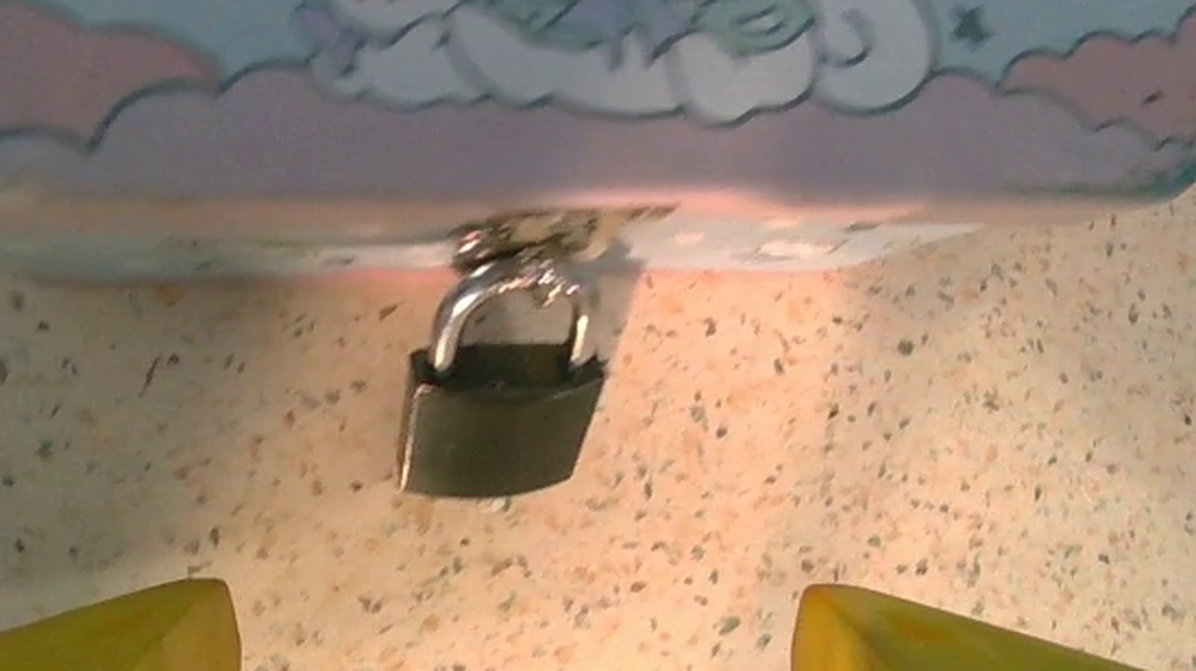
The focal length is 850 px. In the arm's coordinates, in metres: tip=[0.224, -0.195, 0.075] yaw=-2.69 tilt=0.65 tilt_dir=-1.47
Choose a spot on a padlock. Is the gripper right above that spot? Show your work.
Padlock: pixel (497, 419)
Going straight down, the gripper lands at: (424, 552)
Gap right in the image ≈ 0.007 m
Gap up in the image ≈ 0.024 m
Image right, in the arm's axes = (cos(yaw), sin(yaw)) = (cos(-2.69), sin(-2.69)) = (-0.900, -0.436)
Image up, in the arm's axes = (-sin(yaw), cos(yaw)) = (0.436, -0.900)
Move = gap right × image right + gap up × image up = 0.007 × (-0.900, -0.436) + 0.024 × (0.436, -0.900) = (0.004, -0.025) m
Target = tip + move = (0.224, -0.195) + (0.004, -0.025) = (0.228, -0.220) m
Distance to move = √(0.004² + (-0.025)²) = 0.025 m
Lined up (within 0.02 m)? 0.025 ≥ 0.02, so no
